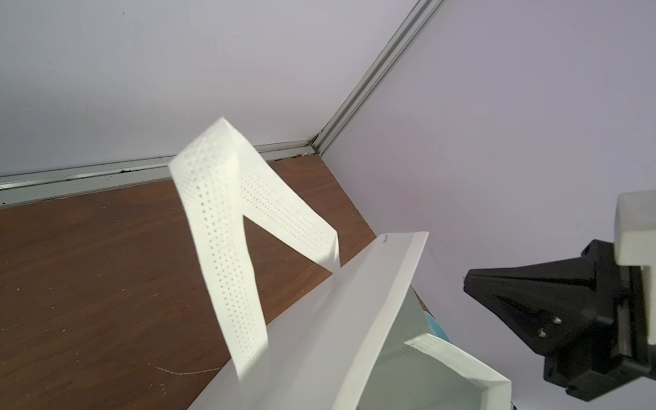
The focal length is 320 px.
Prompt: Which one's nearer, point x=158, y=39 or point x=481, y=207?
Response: point x=158, y=39

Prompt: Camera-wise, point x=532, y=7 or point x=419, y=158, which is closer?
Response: point x=532, y=7

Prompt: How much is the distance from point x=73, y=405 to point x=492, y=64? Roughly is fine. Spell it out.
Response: seventy-six centimetres

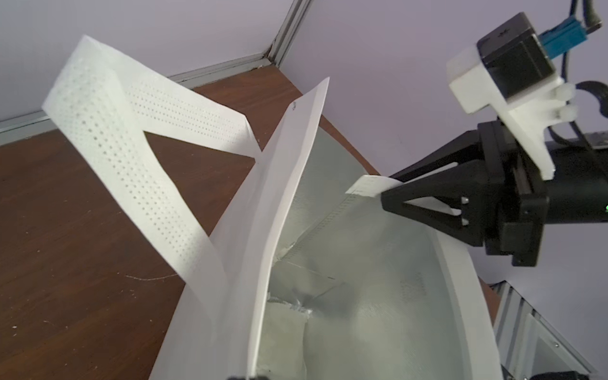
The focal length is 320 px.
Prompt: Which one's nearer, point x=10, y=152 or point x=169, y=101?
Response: point x=169, y=101

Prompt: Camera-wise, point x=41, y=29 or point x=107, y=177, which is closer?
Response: point x=107, y=177

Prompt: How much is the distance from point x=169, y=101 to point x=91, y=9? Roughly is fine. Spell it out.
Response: thirty-seven centimetres

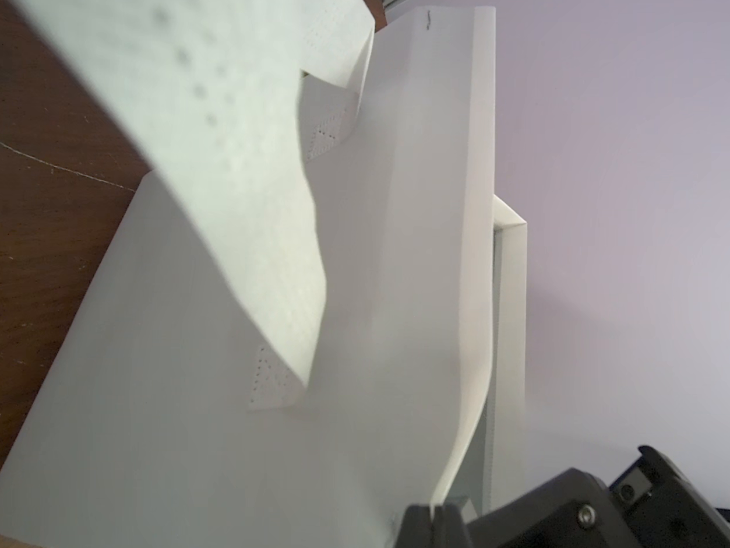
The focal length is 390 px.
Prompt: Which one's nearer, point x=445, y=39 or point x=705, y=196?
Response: point x=445, y=39

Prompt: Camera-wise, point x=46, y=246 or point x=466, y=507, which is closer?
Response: point x=466, y=507

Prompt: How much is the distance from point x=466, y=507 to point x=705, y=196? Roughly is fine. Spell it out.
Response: fifty-three centimetres

